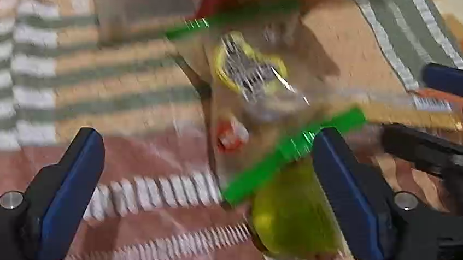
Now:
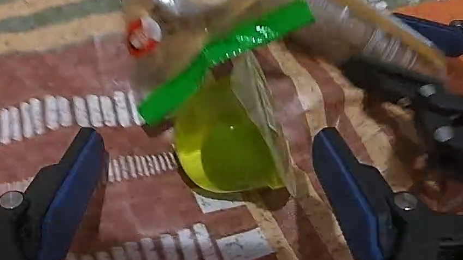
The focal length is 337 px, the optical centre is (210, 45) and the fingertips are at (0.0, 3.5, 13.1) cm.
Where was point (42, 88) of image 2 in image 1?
[129, 169]
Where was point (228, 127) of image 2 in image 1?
[293, 204]
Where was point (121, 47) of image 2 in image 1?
[200, 136]
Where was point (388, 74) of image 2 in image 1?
[422, 141]
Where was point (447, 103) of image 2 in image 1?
out of view
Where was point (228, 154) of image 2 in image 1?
[293, 225]
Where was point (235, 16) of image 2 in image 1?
[306, 120]
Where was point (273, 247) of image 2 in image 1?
out of view
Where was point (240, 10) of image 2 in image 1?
[310, 115]
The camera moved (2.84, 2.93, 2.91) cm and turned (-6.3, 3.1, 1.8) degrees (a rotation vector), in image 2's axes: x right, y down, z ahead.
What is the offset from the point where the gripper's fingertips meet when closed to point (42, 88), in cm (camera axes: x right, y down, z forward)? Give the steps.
In image 1: (129, 169)
Lens distortion: too large to triangulate
Depth by eye ~ 14.4 cm
Right of the camera ~ -7.9 cm
Down from the camera ~ 2.0 cm
From the fingertips = (right, down, depth) - fingertips = (-7.9, 2.0, 14.4) - (0.0, 3.5, 13.1) = (-7.9, -1.5, 1.3) cm
Between the fingers? no
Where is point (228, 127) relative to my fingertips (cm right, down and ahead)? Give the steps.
In image 1: (293, 204)
Lens distortion: too large to triangulate
Depth by eye ~ 12.2 cm
Right of the camera = (x - centre x) * depth / focal length = (228 - 210) * 12.2 / 337 = 0.7 cm
Down from the camera = (y - centre y) * depth / focal length = (127 - 45) * 12.2 / 337 = 3.0 cm
From the fingertips = (right, down, depth) - fingertips = (0.7, 3.0, 12.2) - (0.0, 3.5, 13.1) = (0.7, -0.5, -0.9) cm
Between the fingers? yes
